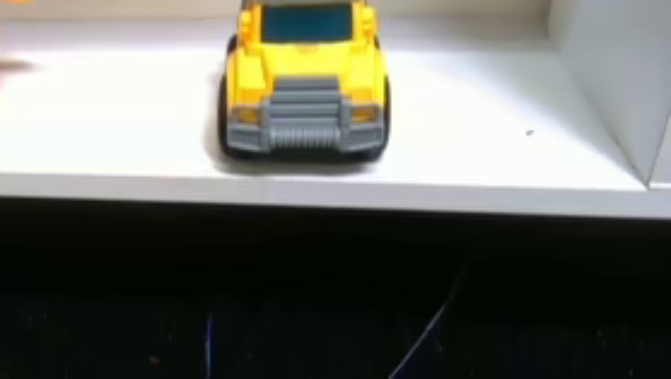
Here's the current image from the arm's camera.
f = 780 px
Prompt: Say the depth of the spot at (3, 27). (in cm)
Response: Close to 45.5 cm.

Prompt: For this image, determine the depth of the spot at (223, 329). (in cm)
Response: The depth is 35.7 cm.

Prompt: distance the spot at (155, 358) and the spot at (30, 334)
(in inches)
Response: Close to 2.5 in.

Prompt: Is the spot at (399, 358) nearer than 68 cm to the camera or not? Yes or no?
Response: Yes

